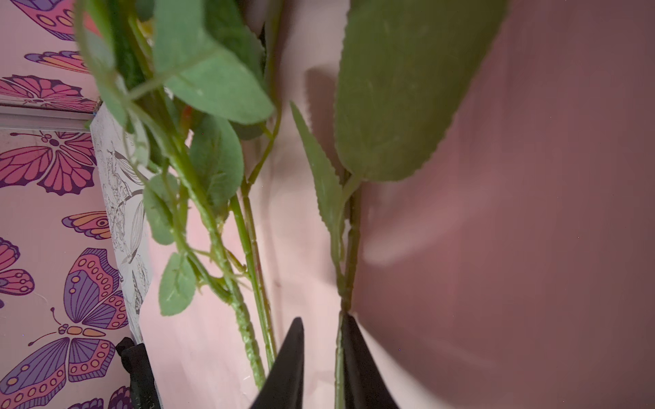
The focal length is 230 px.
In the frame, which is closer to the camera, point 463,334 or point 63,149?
point 463,334

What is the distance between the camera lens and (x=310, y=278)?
4.64 inches

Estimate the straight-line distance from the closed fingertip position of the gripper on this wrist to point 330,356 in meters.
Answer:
0.033

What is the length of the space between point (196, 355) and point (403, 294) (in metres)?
0.258

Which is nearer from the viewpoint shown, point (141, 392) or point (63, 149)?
point (141, 392)

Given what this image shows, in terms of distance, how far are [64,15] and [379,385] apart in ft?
1.298

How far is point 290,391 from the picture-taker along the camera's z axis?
0.061 metres

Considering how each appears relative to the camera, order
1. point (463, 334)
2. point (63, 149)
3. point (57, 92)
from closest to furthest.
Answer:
point (463, 334) < point (57, 92) < point (63, 149)

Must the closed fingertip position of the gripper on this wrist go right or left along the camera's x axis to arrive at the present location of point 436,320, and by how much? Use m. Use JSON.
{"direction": "right", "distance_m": 0.041}

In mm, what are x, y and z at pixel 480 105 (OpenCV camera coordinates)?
(44, -24, 64)

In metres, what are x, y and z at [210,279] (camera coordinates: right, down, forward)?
(-0.046, 0.031, 0.095)

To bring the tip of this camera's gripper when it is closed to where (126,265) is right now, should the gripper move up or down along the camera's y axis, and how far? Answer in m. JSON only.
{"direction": "down", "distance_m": 0.063}

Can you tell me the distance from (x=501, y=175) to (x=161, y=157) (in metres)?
0.108

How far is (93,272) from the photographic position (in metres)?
0.503

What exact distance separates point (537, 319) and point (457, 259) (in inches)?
0.90

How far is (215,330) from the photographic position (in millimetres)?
203

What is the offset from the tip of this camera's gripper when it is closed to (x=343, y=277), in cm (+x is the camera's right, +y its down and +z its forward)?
(1.0, -2.0, 0.1)

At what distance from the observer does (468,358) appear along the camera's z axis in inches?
2.98

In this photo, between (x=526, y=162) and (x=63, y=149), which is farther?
(x=63, y=149)

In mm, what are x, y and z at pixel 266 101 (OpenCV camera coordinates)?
(-16, -26, 65)

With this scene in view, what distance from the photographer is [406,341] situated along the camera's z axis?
0.089 metres

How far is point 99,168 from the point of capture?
44.9cm

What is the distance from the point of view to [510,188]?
6.2cm

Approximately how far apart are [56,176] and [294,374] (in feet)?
2.204

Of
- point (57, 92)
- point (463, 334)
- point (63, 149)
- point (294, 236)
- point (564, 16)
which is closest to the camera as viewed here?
point (564, 16)

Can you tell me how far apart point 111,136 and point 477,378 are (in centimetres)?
48.5

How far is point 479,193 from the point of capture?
0.221ft
